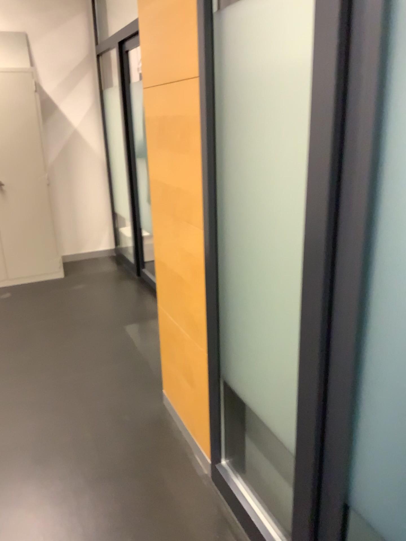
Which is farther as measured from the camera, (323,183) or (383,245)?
(323,183)

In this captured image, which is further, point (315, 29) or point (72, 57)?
point (72, 57)

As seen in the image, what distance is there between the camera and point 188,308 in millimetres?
1878

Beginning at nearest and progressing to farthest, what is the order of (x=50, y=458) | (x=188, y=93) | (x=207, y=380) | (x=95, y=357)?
(x=188, y=93) < (x=207, y=380) < (x=50, y=458) < (x=95, y=357)

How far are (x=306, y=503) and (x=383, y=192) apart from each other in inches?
36.2

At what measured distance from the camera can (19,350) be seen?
3.01 m

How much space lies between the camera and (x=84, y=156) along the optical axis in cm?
474

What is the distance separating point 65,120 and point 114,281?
172cm

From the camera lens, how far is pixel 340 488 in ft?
3.75

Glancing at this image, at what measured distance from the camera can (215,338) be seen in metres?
1.66

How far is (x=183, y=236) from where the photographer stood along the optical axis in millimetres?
1802

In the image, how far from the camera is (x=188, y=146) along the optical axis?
1624mm

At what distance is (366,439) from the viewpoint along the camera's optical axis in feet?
3.39

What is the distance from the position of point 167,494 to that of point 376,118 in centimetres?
162

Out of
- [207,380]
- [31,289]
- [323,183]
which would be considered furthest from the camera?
[31,289]

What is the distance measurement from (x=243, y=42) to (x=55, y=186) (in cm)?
382

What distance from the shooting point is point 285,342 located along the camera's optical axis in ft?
4.07

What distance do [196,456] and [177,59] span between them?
1.65 meters

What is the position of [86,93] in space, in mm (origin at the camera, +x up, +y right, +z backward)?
(1735, -1166, -4582)

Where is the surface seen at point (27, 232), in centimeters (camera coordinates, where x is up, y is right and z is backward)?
(30, -162, -420)

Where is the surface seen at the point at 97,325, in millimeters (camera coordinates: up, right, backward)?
(-452, -778, -3363)

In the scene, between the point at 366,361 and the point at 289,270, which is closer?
the point at 366,361

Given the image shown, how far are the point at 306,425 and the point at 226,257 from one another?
588 millimetres
